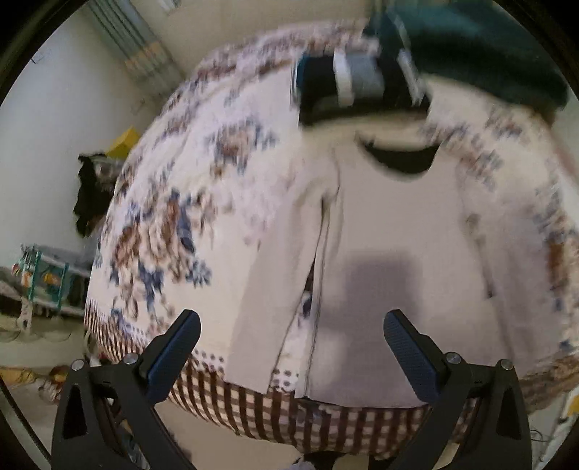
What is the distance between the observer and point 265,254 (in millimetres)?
407

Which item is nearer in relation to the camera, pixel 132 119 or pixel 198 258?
pixel 198 258

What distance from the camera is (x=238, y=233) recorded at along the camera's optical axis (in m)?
0.43

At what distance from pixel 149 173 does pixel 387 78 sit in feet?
2.39

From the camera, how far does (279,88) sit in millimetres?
573

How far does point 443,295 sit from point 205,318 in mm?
440

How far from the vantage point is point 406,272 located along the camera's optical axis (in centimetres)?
32.3

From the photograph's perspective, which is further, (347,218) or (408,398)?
(347,218)

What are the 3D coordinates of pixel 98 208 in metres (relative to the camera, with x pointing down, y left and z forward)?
(-0.259, 1.302, 1.097)

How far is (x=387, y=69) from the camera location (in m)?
0.32

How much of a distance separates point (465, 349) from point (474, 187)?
31.8 centimetres

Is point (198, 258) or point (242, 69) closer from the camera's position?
point (198, 258)

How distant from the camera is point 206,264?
0.44m

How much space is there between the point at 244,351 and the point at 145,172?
0.66 meters

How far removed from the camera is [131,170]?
2.291ft

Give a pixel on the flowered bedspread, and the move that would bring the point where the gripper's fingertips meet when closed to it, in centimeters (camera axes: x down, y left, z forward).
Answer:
(156, 231), offset (-7.4, 36.1, 40.1)

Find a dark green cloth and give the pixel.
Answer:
(485, 47)

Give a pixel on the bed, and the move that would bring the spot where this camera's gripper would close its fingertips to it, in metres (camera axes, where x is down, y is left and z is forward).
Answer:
(188, 202), offset (-0.143, 0.247, 0.376)

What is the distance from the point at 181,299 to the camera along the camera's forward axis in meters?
0.44

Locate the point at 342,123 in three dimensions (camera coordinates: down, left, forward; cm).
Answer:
(-28.5, -12.4, 45.6)
